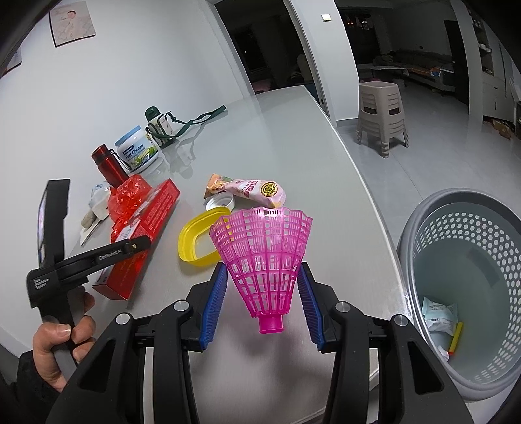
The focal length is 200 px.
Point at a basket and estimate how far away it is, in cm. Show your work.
Location: (259, 243)
Edge pixels: (221, 256), (296, 276)
Span in the image = √((296 - 221)² + (276 - 256)²) = 78 px
Real span ≈ 4.4 cm
Distance from the camera = focal length · real span / span in the image = 200 · 4.4 / 78 = 11.3 cm
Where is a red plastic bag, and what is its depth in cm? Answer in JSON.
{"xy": [127, 198], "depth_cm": 30.9}
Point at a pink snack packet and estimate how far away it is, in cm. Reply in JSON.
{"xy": [268, 193], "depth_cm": 22.6}
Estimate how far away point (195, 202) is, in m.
0.311
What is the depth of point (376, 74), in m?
3.029
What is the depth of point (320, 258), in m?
0.169
